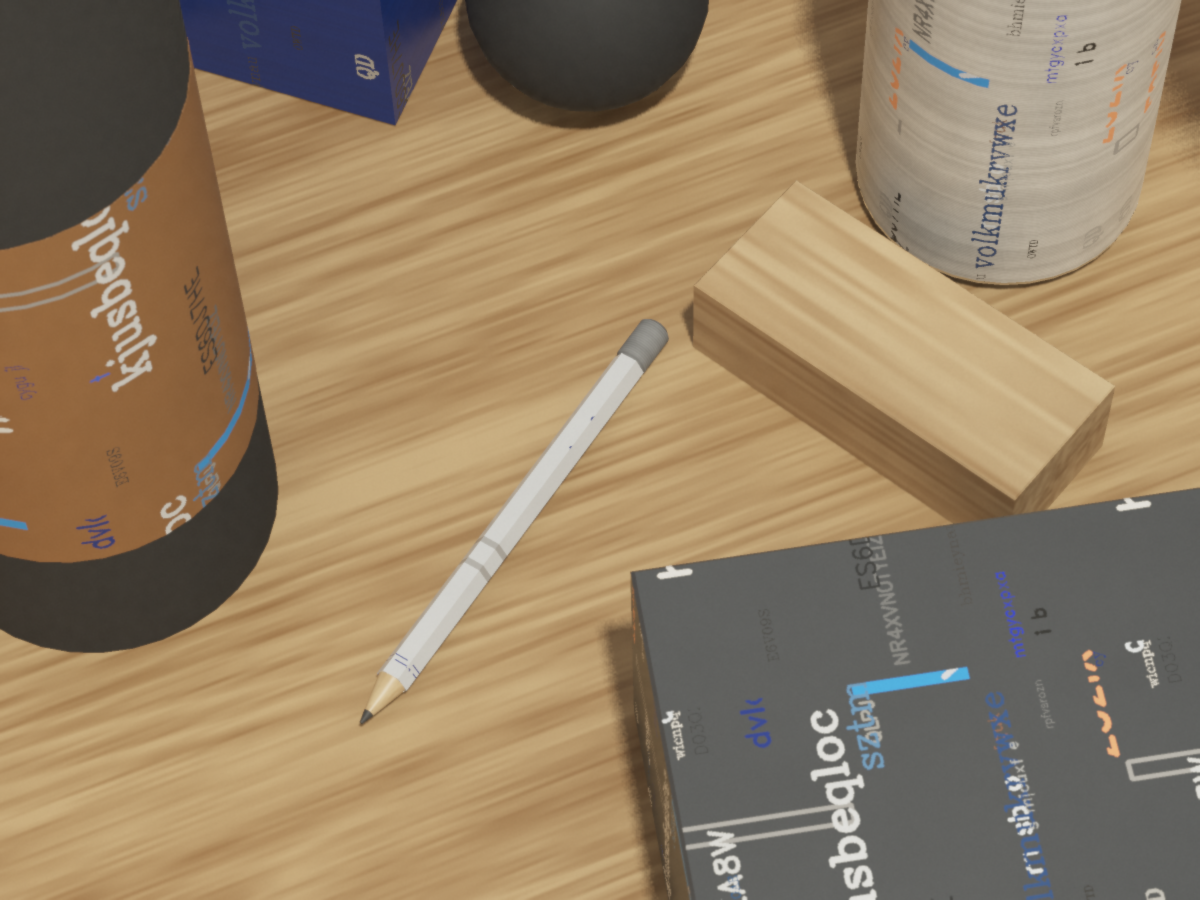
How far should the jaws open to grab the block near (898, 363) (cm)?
4.3 cm

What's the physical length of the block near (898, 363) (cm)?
9.0 cm

